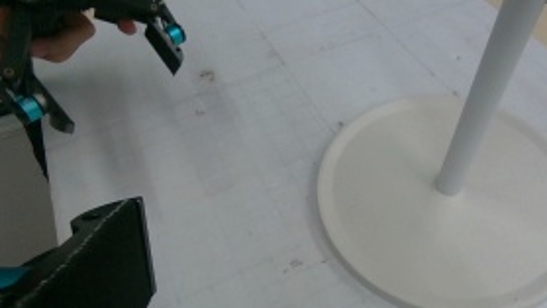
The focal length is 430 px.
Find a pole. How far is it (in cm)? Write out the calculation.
Location: (491, 69)
Opposite edges: (478, 68), (509, 82)
Size in pixels = √((509 - 478)² + (82 - 68)²) = 34 px
True size ≈ 1.9 cm
Depth = focal length · true size / size in pixels = 430 · 1.9 / 34 = 24.0 cm
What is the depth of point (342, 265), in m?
0.315
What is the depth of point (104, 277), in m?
0.076
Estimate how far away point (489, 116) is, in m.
0.276
